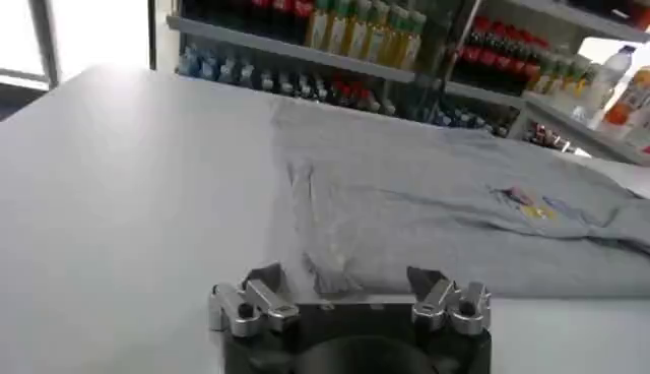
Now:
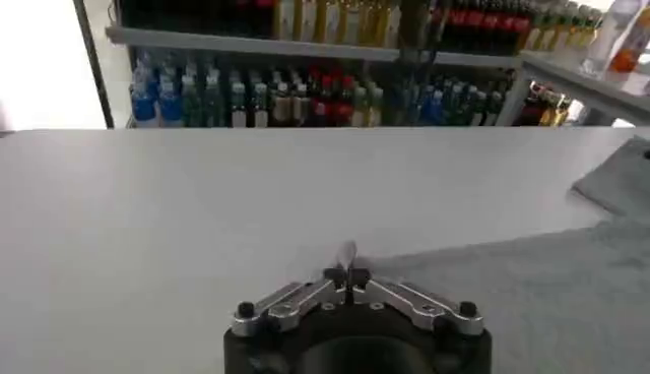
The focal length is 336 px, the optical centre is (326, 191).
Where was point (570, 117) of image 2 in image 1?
hidden
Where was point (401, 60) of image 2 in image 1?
[415, 83]
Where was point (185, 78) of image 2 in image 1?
[223, 68]
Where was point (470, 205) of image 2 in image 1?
[412, 167]
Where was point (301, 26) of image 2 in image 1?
[330, 40]
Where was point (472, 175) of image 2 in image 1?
[424, 153]
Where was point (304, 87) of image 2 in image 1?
[325, 93]
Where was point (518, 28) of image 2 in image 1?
[528, 73]
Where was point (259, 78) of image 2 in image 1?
[287, 79]
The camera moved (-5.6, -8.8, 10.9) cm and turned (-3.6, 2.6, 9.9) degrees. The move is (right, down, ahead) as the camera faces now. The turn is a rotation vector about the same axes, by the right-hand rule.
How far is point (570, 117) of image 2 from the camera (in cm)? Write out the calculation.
Same point in image 1: hidden, so can't triangulate
Estimated depth ≈ 158.9 cm
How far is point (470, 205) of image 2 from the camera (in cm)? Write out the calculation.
Same point in image 1: (412, 167)
Lens distortion: small
Corrected for the turn = (412, 167) rotated by (3.6, -2.6, -9.9) degrees = (389, 133)
Parallax in x = 389 - 470 = -81 px
Pixels from centre = 389 - 326 = 63 px
Depth = (focal length · move right - pixels from centre · move ahead) / parallax = (336 · (-5.6) - 63 · 10.9) / (-81) = (-1881.6 - 686.7) / (-81) = -2568.3 / (-81) = 31.7 cm
